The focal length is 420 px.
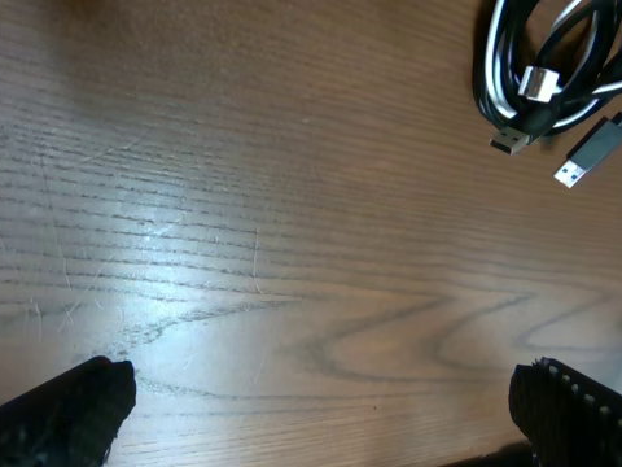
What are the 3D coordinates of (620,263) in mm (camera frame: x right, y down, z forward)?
(259, 26, 341)

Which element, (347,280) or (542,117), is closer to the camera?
(542,117)

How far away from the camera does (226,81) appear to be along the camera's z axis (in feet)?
0.55

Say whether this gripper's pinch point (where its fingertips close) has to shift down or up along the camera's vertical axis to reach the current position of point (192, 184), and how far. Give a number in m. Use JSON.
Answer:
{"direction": "up", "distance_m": 0.055}

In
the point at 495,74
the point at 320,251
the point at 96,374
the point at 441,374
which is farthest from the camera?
the point at 441,374

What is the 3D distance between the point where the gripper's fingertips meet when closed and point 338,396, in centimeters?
20.8

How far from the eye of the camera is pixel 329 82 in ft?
0.60

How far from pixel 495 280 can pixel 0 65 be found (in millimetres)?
290

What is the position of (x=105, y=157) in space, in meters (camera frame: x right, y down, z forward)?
(-0.079, -0.029, 0.165)

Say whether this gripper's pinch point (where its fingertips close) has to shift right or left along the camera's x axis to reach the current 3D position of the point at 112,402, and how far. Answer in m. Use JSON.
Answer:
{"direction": "left", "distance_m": 0.048}

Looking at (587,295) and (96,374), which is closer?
(96,374)

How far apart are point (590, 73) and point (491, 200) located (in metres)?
0.08

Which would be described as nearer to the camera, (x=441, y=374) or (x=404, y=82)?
(x=404, y=82)

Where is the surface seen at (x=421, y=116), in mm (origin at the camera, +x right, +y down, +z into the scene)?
(55, -58, 207)

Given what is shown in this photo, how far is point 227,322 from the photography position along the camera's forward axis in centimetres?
22.4

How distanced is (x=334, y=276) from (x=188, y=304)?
0.08m

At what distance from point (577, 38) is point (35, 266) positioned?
0.28 meters

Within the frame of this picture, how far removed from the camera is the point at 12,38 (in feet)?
0.46

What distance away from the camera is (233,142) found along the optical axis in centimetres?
18.0

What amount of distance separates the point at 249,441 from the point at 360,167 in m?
0.19

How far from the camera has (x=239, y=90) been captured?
0.561 ft

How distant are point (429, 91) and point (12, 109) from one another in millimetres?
171

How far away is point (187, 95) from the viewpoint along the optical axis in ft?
0.54

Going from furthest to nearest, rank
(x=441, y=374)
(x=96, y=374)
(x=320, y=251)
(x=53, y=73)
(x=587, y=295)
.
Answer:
(x=587, y=295) > (x=441, y=374) > (x=320, y=251) > (x=53, y=73) > (x=96, y=374)

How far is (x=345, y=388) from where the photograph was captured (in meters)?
0.29

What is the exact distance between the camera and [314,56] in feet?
0.57

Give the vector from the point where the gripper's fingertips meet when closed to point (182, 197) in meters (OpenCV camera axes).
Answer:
(-0.058, -0.049, 0.088)
